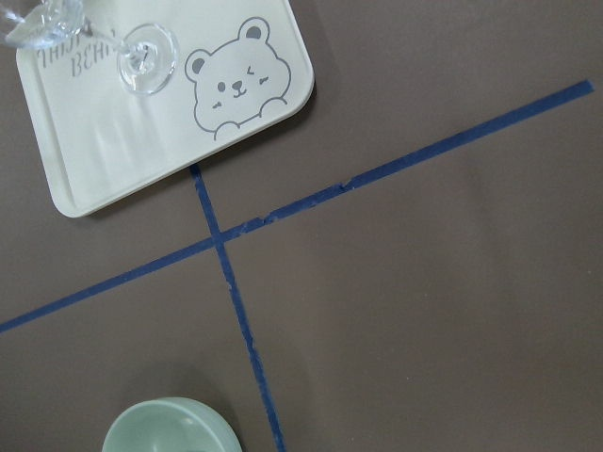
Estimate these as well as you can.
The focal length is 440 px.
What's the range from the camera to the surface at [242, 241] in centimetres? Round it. 40 centimetres.
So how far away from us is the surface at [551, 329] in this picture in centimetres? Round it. 32 centimetres.
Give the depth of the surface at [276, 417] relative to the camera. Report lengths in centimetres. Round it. 39 centimetres.
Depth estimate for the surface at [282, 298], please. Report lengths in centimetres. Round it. 39 centimetres.
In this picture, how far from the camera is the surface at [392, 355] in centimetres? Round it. 36 centimetres.
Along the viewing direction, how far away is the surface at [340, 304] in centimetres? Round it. 37 centimetres.
